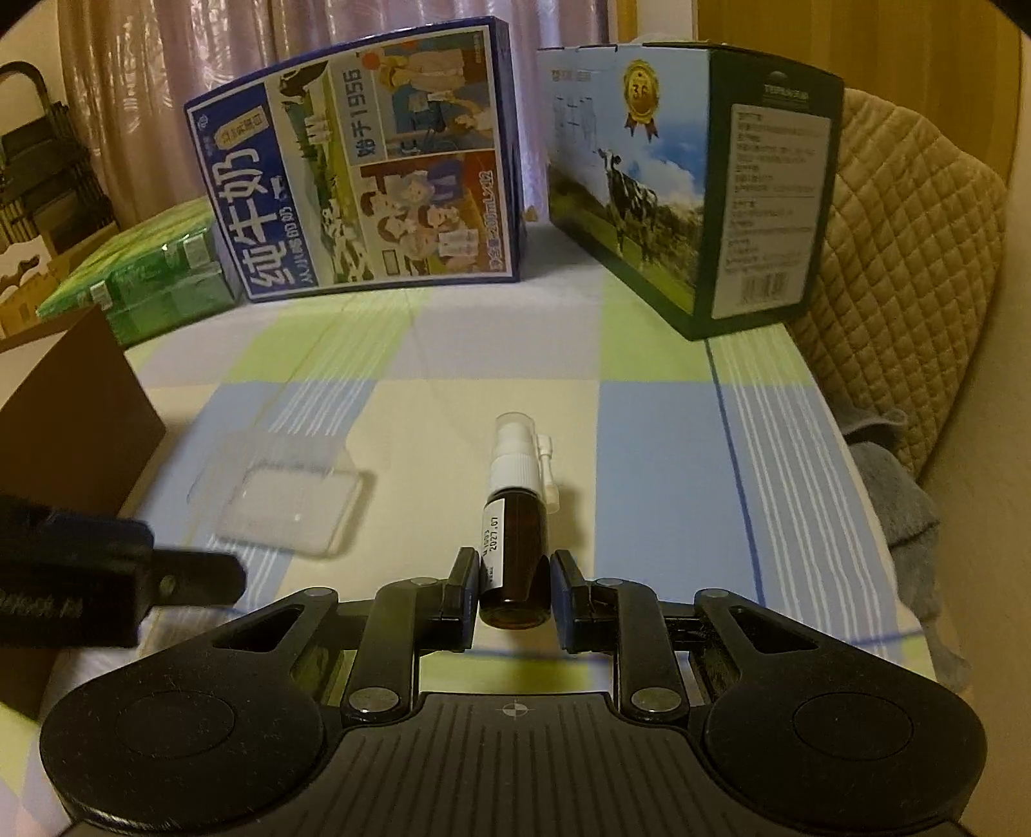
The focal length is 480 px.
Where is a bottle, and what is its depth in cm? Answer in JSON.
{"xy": [517, 583], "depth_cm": 12.1}
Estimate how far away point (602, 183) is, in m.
0.356
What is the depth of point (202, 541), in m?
0.232
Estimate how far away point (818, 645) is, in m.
0.062
